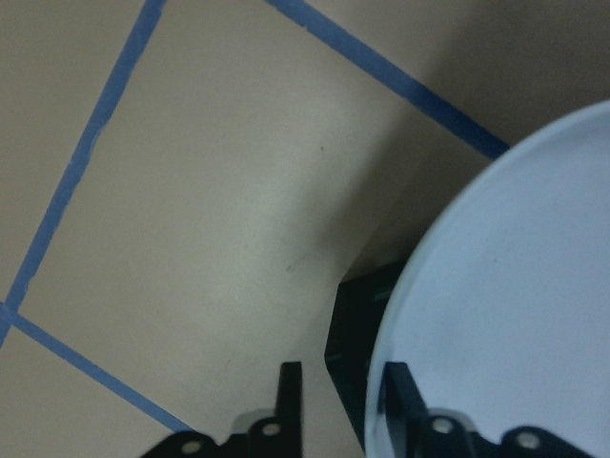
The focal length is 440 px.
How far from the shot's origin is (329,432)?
0.840ft

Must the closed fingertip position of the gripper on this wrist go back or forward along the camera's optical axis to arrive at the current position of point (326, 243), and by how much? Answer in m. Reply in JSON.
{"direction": "forward", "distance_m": 0.068}

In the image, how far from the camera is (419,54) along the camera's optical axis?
20.0 cm

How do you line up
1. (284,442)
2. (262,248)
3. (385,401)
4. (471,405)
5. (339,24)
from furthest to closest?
(262,248) > (339,24) > (471,405) > (385,401) > (284,442)

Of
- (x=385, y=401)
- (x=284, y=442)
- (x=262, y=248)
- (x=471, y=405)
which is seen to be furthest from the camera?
(x=262, y=248)

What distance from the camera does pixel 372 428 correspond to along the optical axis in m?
0.149

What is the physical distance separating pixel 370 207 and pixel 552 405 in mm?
119

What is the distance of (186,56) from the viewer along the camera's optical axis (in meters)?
0.215

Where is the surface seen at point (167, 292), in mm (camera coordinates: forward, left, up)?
(248, 79, -35)

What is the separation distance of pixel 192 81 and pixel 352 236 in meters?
0.110

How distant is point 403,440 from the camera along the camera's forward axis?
122 millimetres

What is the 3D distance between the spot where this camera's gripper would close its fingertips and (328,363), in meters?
0.010

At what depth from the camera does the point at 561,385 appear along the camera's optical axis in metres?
0.191

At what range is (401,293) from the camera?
15.9 cm

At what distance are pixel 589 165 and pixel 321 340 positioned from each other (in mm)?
151

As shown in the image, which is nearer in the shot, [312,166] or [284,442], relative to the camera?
[284,442]

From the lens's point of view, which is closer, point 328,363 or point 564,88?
point 328,363

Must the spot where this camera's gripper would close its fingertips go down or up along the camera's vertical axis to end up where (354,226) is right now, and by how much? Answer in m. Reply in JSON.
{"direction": "up", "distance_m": 0.060}

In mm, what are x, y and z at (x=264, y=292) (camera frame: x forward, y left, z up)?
(240, 23, -33)

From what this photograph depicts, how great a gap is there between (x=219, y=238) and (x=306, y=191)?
0.053 m

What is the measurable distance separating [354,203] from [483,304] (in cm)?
7.8

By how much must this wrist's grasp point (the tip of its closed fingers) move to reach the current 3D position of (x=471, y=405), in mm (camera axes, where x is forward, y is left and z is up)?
(20, -54, -14)

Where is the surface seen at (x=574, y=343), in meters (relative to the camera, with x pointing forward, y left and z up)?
(0.189, -0.114, -0.048)

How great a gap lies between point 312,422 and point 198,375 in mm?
71

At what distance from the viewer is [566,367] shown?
19.0cm

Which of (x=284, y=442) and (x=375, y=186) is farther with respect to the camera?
(x=375, y=186)

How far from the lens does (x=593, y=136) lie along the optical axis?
15.1 cm
